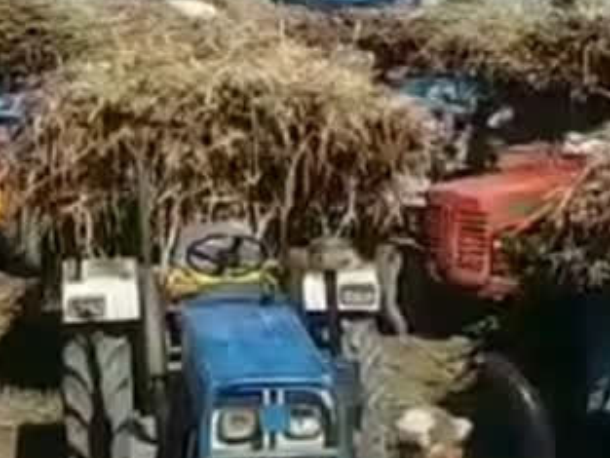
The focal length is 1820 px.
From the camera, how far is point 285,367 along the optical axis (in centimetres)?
652

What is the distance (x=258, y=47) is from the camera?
38.3 feet

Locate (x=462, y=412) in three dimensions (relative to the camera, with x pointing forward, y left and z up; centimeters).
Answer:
(1016, -87, -101)

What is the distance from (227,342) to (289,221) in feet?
10.6

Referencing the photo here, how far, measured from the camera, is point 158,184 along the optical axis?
32.1ft

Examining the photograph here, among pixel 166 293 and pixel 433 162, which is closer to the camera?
pixel 166 293

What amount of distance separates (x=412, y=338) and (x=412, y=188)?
1888 millimetres

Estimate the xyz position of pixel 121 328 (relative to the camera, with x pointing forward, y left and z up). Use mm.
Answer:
(8146, 820, -445)

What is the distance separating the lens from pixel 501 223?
38.5 ft

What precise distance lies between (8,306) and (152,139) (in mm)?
3714

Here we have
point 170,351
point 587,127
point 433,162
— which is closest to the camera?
point 170,351

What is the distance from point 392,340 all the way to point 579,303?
3.33 metres

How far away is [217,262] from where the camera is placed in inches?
336

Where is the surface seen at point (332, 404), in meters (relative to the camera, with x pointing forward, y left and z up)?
(6.41, -0.09, -0.61)

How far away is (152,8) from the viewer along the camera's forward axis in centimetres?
1916

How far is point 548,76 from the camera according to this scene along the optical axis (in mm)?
15209

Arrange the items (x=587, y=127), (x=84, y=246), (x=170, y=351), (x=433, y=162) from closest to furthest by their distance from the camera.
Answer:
(x=170, y=351) → (x=84, y=246) → (x=433, y=162) → (x=587, y=127)

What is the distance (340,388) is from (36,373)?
4.83 m

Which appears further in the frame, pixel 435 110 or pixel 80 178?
pixel 435 110

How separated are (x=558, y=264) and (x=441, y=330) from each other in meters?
4.23

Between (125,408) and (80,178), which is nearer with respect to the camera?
(125,408)

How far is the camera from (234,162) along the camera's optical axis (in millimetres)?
9903

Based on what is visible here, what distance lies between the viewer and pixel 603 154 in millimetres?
8394
